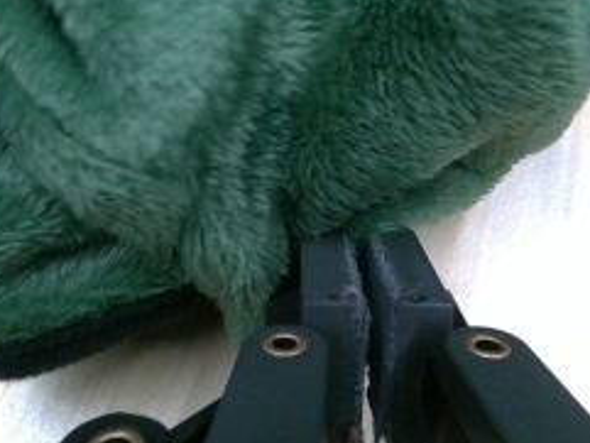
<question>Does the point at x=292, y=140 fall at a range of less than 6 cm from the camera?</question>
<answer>No.</answer>
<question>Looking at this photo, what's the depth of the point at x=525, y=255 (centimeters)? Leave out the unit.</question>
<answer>12.7</answer>
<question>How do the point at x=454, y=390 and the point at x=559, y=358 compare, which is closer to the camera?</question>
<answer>point at x=454, y=390</answer>
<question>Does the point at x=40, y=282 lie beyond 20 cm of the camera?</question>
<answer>No.</answer>
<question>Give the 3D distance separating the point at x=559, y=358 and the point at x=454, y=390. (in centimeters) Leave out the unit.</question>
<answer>6.4</answer>
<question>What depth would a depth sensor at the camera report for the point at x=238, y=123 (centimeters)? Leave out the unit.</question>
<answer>8.1</answer>
